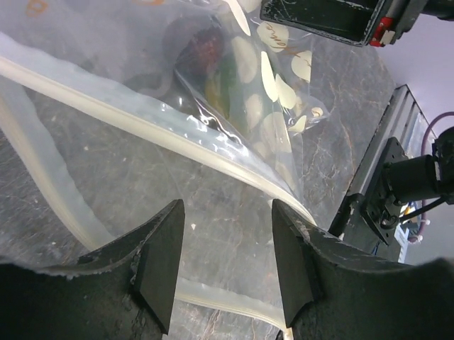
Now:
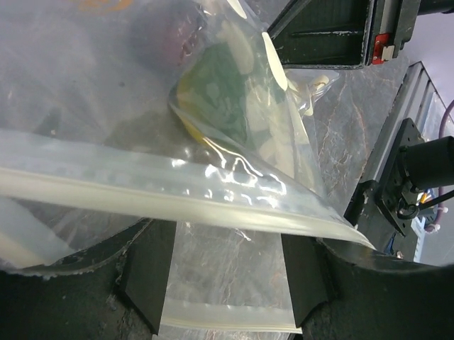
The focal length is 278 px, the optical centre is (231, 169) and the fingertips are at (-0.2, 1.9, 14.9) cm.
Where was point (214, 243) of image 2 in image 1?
[215, 245]
